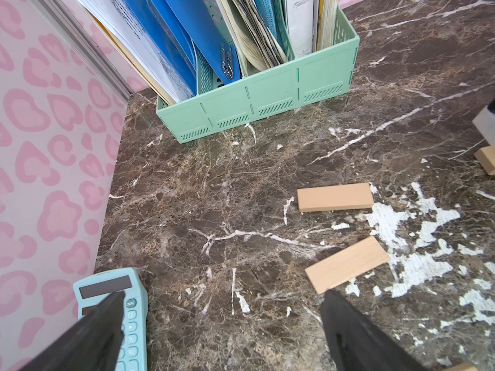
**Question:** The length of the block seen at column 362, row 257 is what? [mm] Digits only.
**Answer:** 90

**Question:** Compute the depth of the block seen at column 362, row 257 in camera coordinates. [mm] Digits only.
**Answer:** 245

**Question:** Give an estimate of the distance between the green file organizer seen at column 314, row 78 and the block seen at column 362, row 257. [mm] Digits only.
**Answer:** 253

